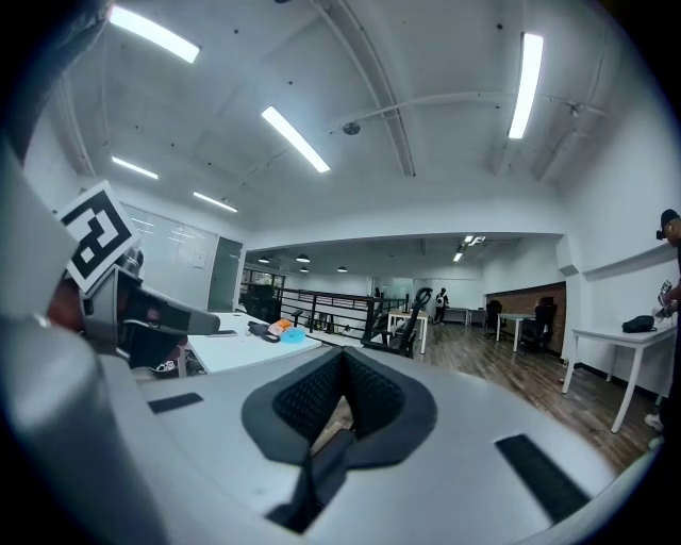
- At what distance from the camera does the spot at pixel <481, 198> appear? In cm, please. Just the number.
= 210.4
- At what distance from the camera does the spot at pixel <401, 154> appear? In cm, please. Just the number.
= 238.5
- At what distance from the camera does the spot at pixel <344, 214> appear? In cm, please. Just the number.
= 348.7
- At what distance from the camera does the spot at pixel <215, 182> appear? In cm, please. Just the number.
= 392.9
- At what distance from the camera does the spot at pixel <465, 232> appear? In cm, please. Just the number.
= 221.3
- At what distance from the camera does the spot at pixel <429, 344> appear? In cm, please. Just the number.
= 329.3
